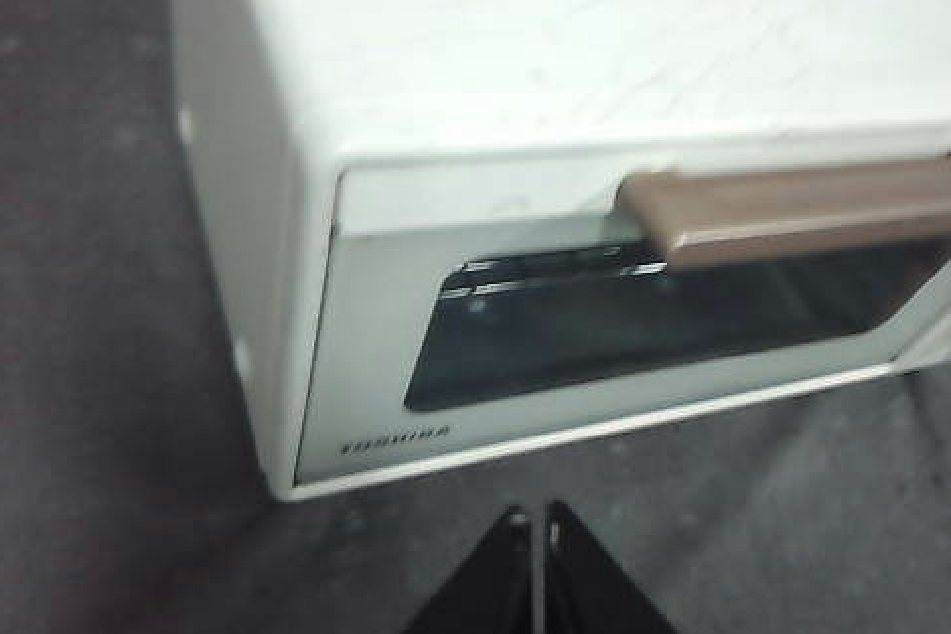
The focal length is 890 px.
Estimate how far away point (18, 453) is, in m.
0.34
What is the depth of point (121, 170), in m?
0.43
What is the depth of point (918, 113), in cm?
26.4
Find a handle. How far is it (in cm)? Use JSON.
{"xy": [703, 220], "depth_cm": 22.5}
